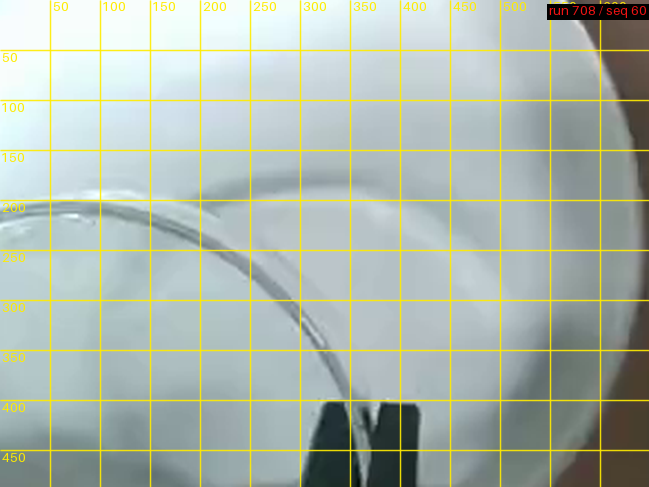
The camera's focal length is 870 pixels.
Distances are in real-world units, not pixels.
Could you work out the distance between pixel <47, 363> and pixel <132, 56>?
73 mm
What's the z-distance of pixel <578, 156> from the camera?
192 mm
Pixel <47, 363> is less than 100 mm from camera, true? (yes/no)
no
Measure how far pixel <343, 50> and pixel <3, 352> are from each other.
103 mm
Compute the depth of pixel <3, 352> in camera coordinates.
206 mm
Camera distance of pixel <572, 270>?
199 mm
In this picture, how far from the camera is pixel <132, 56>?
202 mm
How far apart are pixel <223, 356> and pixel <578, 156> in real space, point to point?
94 mm
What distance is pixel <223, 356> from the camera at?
207 mm
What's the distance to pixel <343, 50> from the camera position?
196 mm
